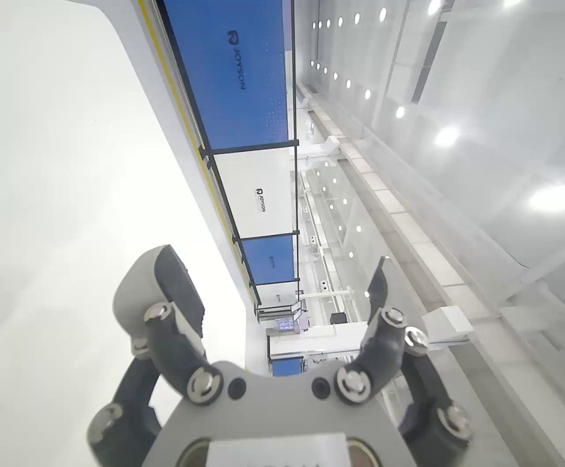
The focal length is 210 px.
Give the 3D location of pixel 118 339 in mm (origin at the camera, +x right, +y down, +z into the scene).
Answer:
(-200, 114, 243)

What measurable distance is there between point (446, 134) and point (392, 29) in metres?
2.70

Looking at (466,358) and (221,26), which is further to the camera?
(466,358)

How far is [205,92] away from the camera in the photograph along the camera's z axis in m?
1.84

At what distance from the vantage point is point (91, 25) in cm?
22.7

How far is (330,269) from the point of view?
660.1 cm

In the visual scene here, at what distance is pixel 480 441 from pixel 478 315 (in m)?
1.77

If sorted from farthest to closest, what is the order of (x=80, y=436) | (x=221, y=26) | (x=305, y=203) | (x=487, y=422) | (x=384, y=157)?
(x=305, y=203)
(x=384, y=157)
(x=487, y=422)
(x=221, y=26)
(x=80, y=436)

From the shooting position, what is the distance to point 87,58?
0.22 meters

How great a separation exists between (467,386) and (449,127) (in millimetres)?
4093

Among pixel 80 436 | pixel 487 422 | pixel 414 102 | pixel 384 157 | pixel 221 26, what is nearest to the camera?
pixel 80 436

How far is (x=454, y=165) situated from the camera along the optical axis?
124.06 inches

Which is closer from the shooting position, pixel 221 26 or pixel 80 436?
pixel 80 436

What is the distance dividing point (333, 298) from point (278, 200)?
4.38 metres

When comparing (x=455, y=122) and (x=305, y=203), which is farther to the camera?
(x=305, y=203)

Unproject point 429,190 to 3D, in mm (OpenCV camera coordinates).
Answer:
(2799, -1042, 3685)

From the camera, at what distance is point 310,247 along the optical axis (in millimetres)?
6910

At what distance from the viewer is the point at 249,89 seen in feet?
6.00

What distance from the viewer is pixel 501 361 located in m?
2.46

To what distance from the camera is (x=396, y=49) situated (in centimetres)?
388.6

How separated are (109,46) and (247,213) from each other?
86.90 inches

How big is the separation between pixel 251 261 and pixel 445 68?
434.3 centimetres

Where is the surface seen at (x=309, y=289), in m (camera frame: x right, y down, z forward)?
(0.947, 1.329, 6.151)
